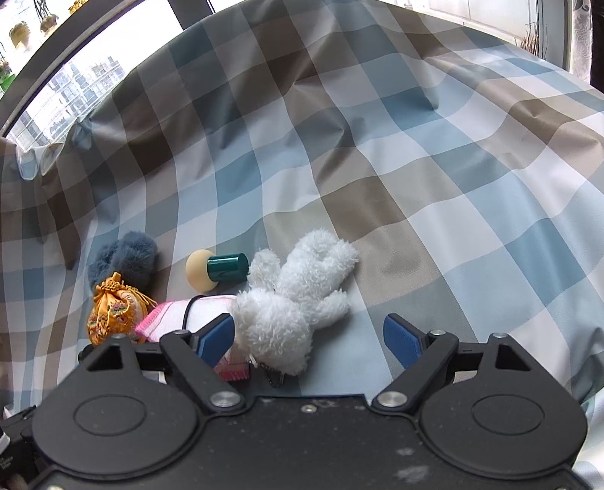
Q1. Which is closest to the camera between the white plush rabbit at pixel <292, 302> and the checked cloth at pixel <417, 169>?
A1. the white plush rabbit

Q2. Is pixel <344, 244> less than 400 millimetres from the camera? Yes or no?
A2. yes

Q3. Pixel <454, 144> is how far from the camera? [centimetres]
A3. 26.6 centimetres

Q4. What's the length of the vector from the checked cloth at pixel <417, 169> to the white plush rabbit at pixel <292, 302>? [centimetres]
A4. 18.3 centimetres

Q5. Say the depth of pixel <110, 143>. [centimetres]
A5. 37.2 centimetres

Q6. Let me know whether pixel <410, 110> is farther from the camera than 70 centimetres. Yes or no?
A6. no

